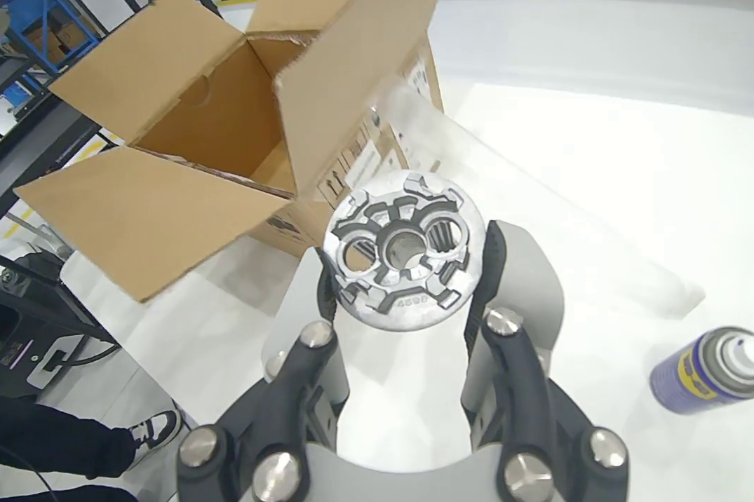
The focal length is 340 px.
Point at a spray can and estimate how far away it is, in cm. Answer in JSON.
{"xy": [729, 365], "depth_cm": 19.0}
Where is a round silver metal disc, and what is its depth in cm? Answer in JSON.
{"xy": [405, 242], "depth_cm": 10.6}
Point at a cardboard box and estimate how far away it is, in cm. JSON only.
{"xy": [205, 137], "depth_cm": 47.1}
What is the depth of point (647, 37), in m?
1.472
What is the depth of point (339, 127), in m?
0.266
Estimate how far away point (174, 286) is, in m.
0.475
